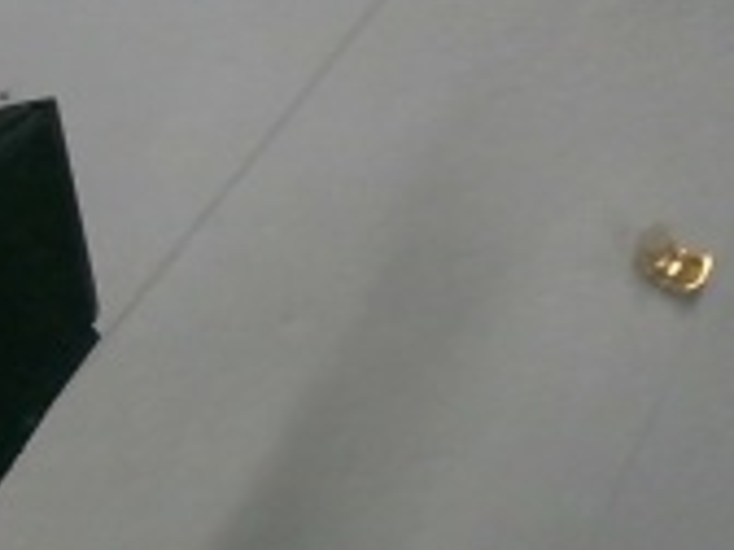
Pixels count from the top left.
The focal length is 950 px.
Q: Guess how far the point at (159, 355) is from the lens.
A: 0.172 m
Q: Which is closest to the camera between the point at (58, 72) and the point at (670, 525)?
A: the point at (670, 525)
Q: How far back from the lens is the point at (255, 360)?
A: 0.172 m
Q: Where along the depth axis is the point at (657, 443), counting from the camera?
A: 0.169 m
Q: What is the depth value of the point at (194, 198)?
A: 0.184 m
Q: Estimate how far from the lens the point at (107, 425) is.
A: 0.167 m
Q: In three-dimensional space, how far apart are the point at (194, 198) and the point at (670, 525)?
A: 0.106 m
